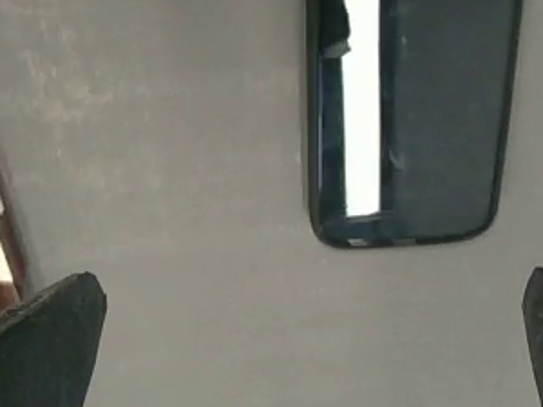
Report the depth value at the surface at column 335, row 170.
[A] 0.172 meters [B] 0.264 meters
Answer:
B
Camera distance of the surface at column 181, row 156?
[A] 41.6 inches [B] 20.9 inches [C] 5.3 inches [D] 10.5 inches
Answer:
D
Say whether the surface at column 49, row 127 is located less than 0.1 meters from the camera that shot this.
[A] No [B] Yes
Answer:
A
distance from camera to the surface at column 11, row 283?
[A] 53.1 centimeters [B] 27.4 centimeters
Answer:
B
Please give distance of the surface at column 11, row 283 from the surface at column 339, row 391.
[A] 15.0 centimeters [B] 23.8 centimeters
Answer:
A
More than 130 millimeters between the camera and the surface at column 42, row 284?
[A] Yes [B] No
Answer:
A
